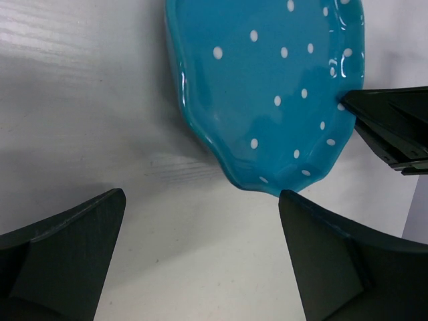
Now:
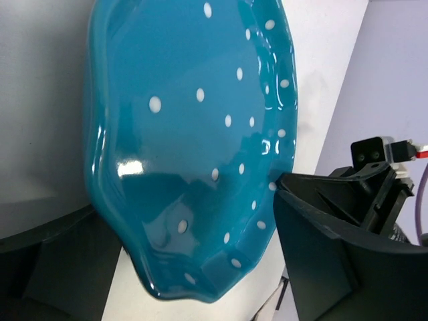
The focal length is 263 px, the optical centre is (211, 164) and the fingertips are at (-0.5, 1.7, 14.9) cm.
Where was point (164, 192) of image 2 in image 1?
[236, 118]
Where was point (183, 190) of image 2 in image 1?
[250, 115]
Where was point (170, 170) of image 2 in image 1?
[237, 101]
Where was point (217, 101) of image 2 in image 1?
[270, 38]
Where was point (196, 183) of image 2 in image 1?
[261, 109]
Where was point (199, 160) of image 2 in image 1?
[261, 90]
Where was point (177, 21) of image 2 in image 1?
out of view
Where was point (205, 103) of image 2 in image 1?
[260, 42]
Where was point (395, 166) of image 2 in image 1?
out of view
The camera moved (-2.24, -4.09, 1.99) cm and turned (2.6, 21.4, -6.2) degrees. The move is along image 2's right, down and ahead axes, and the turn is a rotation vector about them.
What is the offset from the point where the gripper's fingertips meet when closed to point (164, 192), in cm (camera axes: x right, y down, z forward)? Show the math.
Same point in image 1: (236, 118)
Lens distortion: small
Corrected for the turn = (236, 118) rotated by (-2.6, -21.4, 6.2) degrees = (141, 127)
Parallax in y = 127 - 192 = -65 px
Pixels from centre = 127 - 164 = -37 px
Depth = (focal length × move down - pixels from centre × move ahead) / parallax = (263 × (-4.09) - (-37) × 1.99) / (-65) = (-1075.67 - (-73.63)) / (-65) = -1002.04 / (-65) = 15.4 cm
Right of the camera = (x - centre x) × depth / focal length = (164 - 211) × 15.4 / 263 = -2.8 cm
Down from the camera = (y - centre y) × depth / focal length = (192 - 164) × 15.4 / 263 = 1.6 cm
From the fingertips = (right, down, depth) - fingertips = (-2.8, 1.6, 15.4) - (-0.5, 1.7, 14.9) = (-2.3, -0.1, 0.5) cm
If I closed now, would that point be between the fingertips? maybe
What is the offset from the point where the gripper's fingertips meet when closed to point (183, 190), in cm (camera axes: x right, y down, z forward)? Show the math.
Same point in image 1: (250, 115)
Lens distortion: small
Corrected for the turn = (250, 115) rotated by (-2.6, -21.4, 6.2) degrees = (155, 126)
Parallax in y = 126 - 190 = -64 px
Pixels from centre = 126 - 164 = -38 px
Depth = (focal length × move down - pixels from centre × move ahead) / parallax = (263 × (-4.09) - (-38) × 1.99) / (-64) = (-1075.67 - (-75.62)) / (-64) = -1000.05 / (-64) = 15.6 cm
Right of the camera = (x - centre x) × depth / focal length = (183 - 211) × 15.6 / 263 = -1.7 cm
Down from the camera = (y - centre y) × depth / focal length = (190 - 164) × 15.6 / 263 = 1.5 cm
From the fingertips = (right, down, depth) - fingertips = (-1.7, 1.5, 15.6) - (-0.5, 1.7, 14.9) = (-1.2, -0.2, 0.7) cm
If I closed now, would that point be between the fingertips? maybe
